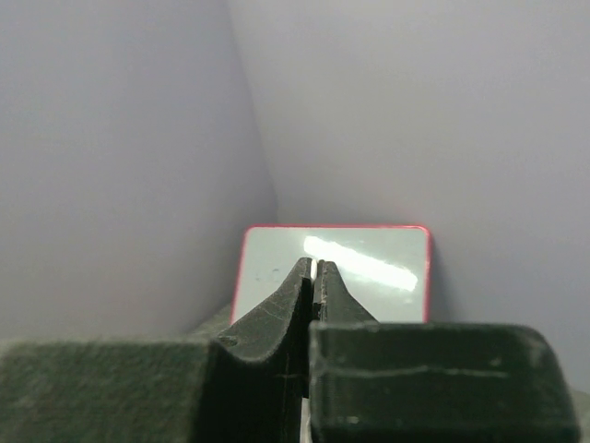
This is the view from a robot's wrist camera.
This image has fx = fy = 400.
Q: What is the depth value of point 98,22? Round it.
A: 69 cm
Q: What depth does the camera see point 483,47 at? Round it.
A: 52 cm
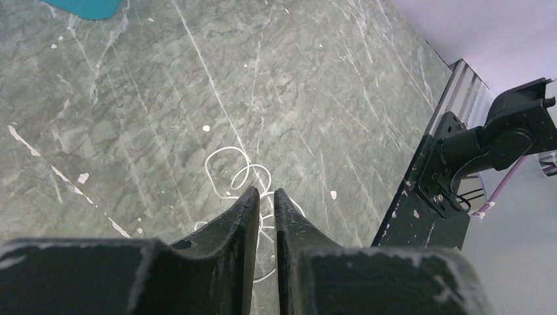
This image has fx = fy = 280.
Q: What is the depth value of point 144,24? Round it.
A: 29 cm
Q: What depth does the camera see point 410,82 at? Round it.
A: 48 cm
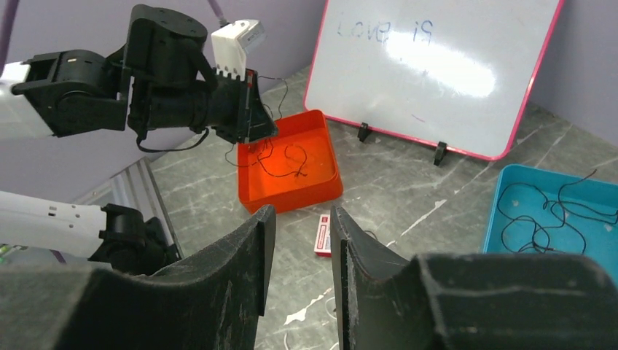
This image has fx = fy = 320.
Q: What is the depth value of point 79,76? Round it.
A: 29 cm
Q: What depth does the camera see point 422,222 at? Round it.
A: 52 cm
